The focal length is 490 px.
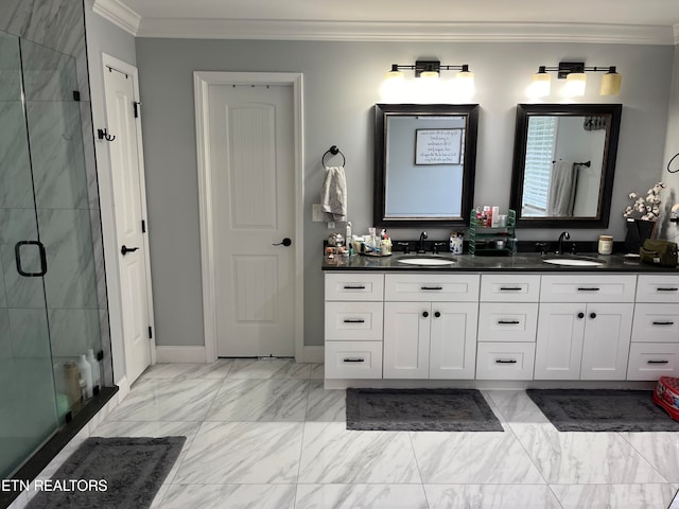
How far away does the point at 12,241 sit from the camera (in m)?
2.44

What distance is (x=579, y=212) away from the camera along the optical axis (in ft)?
11.9

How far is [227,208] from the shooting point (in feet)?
11.9

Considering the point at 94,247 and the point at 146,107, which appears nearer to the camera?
the point at 94,247

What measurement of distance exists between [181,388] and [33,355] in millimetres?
1017

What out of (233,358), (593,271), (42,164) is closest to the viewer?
(42,164)

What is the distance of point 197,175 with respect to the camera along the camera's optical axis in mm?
3520

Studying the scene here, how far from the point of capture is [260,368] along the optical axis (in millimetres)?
3693

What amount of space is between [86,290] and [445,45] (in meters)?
2.81

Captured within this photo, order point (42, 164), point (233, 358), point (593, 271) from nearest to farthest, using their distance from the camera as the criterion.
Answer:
1. point (42, 164)
2. point (593, 271)
3. point (233, 358)

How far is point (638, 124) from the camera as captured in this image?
3.54 meters

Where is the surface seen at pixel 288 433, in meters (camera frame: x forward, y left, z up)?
(2.82, 0.29, -1.02)

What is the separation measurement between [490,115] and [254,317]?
2291 millimetres

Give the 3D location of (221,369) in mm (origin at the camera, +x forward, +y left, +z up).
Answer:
(3662, 878, -854)

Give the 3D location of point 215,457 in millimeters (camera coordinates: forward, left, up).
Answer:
(2588, 648, -1065)

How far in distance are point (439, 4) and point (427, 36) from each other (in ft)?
1.40

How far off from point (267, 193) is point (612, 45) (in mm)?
2635

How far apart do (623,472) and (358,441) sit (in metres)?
1.35

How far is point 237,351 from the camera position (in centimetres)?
384

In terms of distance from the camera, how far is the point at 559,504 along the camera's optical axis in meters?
2.24

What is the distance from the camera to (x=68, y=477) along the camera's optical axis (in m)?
2.39

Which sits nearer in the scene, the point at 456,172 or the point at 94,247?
the point at 94,247
